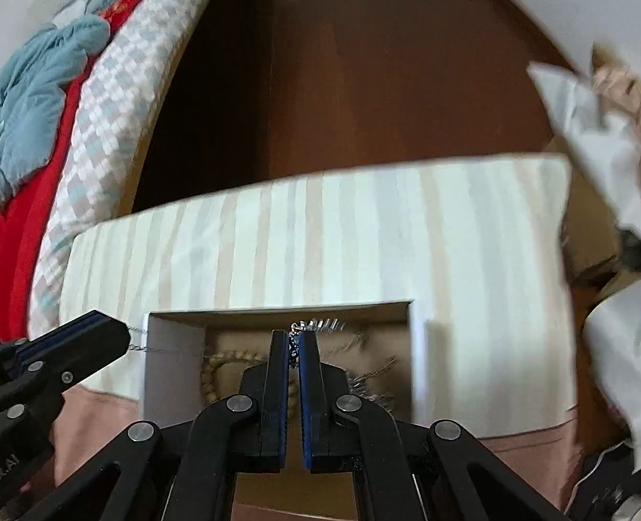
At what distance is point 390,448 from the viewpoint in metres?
0.065

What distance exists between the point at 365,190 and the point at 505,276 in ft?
0.424

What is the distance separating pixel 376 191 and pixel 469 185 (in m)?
0.077

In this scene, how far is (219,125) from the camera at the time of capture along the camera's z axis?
0.983 meters

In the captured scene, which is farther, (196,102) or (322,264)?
(196,102)

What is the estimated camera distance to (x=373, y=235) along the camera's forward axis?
0.791ft

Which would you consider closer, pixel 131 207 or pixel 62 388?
pixel 62 388

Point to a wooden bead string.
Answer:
[212, 373]

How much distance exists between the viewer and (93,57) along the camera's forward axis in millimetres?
507

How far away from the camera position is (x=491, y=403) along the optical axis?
0.590 feet

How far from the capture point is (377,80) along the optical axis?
0.850 meters

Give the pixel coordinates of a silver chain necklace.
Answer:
(321, 324)

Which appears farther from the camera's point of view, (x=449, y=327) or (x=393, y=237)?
(x=393, y=237)

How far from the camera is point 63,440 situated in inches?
10.72

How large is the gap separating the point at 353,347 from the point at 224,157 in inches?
34.28

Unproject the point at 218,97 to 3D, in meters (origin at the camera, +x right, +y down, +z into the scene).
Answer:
(-0.373, -0.617, 1.040)

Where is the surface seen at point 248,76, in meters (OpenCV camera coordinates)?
(-0.256, -0.694, 1.029)

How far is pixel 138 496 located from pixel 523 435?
229 millimetres

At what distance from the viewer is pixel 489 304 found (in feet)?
0.659
